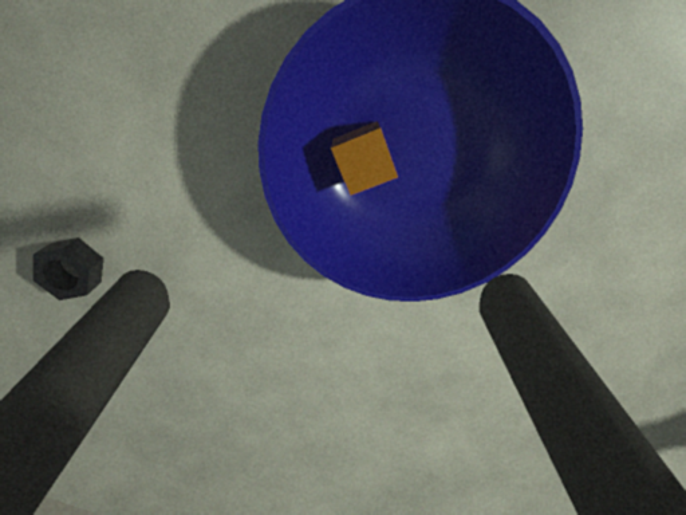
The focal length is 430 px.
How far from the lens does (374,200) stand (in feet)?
0.81

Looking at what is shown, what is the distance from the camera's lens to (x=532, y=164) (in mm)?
215

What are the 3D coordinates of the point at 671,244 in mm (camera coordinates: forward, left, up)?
(259, -198, 8)

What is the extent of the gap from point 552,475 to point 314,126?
328 mm

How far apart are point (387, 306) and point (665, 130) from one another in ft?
0.60

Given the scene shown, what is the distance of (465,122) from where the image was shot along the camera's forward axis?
22.7 cm

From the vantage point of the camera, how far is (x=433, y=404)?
0.32 metres

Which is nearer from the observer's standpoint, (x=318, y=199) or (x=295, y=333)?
(x=318, y=199)

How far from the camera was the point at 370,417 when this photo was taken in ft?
1.06

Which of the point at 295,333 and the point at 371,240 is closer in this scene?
the point at 371,240

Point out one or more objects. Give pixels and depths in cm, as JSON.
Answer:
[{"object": "bowl", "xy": [446, 133], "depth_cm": 23.0}, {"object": "block", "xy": [363, 158], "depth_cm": 20.9}, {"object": "nut", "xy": [60, 276], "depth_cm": 26.8}]

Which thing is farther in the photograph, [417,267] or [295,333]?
[295,333]

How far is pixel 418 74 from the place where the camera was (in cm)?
21.7

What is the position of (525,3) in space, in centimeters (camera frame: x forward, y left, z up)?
(20.7, -8.8, 12.2)

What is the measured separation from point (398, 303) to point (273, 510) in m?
0.23

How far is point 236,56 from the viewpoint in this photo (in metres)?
0.22

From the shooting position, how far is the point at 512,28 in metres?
0.18

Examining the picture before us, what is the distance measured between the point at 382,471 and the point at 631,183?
0.891ft
